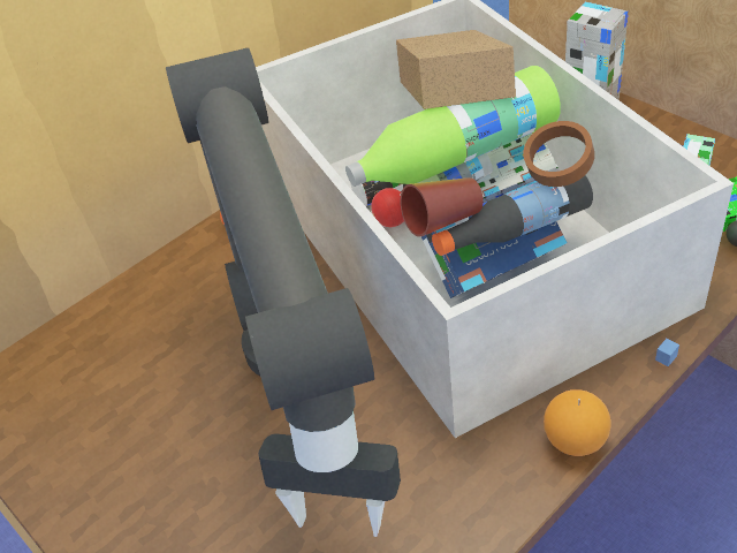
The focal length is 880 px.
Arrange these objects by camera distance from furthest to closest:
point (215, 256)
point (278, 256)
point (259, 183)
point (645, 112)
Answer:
point (645, 112) > point (215, 256) > point (259, 183) > point (278, 256)

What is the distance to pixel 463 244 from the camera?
1163 millimetres

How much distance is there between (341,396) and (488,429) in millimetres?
348

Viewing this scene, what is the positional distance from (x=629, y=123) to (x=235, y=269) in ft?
1.806

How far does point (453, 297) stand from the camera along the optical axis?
1262 mm

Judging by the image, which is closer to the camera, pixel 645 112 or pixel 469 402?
pixel 469 402

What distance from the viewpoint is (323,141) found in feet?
4.839

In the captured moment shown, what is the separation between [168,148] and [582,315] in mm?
799

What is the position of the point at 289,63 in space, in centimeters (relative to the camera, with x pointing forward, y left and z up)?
(135.5, 12.1, 32.5)

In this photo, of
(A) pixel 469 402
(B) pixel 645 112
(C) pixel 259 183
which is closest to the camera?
(C) pixel 259 183

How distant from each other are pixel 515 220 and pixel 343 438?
454mm

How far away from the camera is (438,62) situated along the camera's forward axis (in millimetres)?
1168

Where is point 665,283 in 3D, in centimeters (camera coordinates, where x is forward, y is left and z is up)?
(111.2, -37.6, -1.0)

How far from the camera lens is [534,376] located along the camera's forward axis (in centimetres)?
109.8

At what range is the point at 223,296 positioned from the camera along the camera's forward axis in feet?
4.328

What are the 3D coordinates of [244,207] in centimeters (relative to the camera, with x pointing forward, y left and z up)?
(88.1, 12.3, 6.8)

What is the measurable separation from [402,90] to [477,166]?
0.960ft

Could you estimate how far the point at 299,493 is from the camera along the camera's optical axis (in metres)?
0.927

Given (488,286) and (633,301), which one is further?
(488,286)

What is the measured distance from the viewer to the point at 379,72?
1443 millimetres

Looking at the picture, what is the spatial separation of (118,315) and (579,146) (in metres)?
0.727

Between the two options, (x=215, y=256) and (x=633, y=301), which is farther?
(x=215, y=256)

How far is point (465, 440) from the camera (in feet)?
3.587
